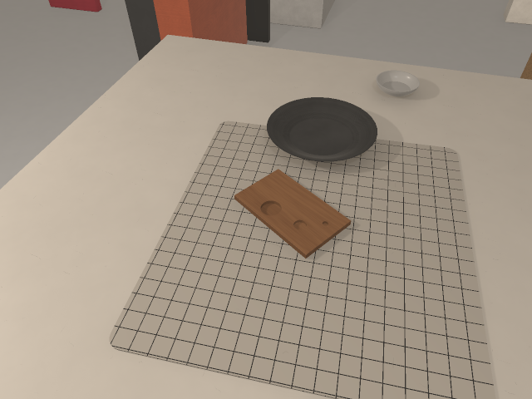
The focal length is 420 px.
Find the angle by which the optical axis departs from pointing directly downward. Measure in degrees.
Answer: 45°
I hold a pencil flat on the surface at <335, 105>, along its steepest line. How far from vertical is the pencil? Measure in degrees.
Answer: 59°
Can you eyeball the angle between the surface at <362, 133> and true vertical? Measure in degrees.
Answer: 60°
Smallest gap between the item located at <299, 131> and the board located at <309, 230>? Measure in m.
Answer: 0.03 metres
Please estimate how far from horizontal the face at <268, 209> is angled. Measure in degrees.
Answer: 1°
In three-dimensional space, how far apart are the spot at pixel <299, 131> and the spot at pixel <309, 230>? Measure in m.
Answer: 0.24 metres
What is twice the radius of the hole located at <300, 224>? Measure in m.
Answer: 0.02 metres
